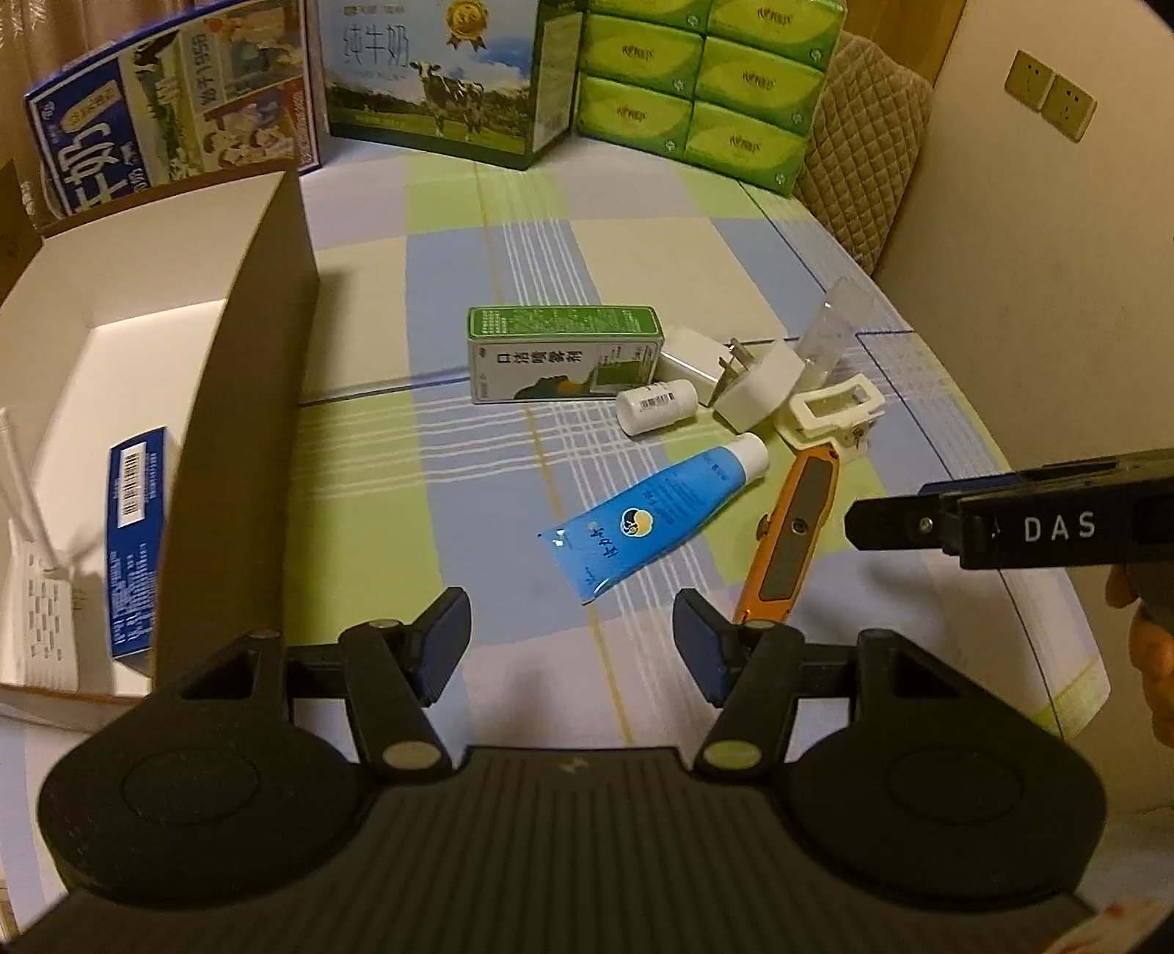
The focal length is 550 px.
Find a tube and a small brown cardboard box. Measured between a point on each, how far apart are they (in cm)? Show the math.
Tube: at (646, 521), depth ≈ 29.5 cm
Small brown cardboard box: at (169, 310), depth ≈ 35.4 cm
Gap in the image plane ≈ 41.2 cm
Depth gap = 35.4 − 29.5 = 5.9 cm
Straight-line distance = √(gap in the image plane² + depth gap²) = √(41.2² + 5.9²) = 41.6 cm
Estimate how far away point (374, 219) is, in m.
0.441
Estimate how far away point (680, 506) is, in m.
0.297
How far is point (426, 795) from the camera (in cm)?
5.2
